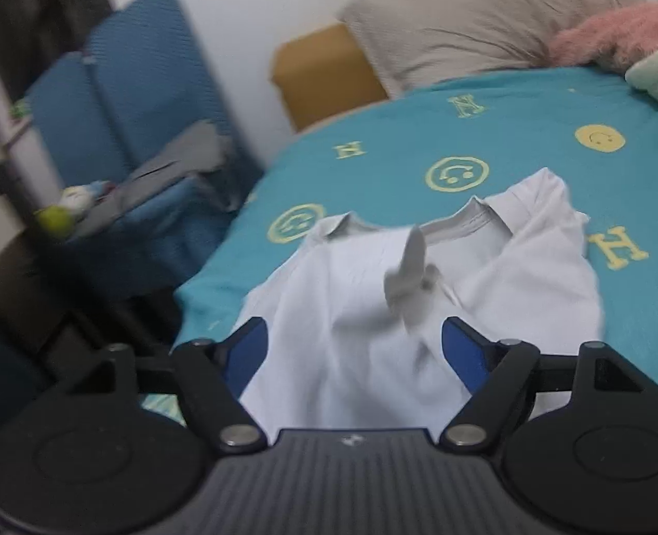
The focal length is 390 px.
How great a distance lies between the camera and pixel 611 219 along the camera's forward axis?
275 mm

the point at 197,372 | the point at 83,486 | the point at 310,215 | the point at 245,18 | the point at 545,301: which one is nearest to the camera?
the point at 83,486

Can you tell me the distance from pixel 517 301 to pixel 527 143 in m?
0.30

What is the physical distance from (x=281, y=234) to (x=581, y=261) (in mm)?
349

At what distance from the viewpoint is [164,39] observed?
0.91m

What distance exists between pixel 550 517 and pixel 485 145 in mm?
483

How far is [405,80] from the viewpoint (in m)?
0.68

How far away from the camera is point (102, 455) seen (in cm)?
5.1

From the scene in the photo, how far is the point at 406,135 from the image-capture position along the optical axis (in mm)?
556

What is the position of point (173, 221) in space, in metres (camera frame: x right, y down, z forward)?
(-0.347, -0.097, 0.808)

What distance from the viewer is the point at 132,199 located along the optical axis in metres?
0.85

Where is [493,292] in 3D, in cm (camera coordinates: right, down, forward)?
(10.2, 1.7, 22.7)

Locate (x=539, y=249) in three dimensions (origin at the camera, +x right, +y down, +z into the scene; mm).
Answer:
(142, -10, 233)

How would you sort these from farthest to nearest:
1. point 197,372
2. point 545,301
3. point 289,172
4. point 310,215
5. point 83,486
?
1. point 289,172
2. point 310,215
3. point 545,301
4. point 197,372
5. point 83,486

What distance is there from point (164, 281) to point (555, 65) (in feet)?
3.30

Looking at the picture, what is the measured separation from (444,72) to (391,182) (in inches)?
12.76

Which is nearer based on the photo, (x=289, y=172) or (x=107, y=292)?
(x=289, y=172)

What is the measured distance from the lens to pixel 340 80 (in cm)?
79.4

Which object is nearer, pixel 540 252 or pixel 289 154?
pixel 540 252

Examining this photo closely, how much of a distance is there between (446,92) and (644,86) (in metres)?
0.34

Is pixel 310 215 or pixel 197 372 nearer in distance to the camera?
pixel 197 372

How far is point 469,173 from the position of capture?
416mm

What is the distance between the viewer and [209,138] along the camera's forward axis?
3.194ft
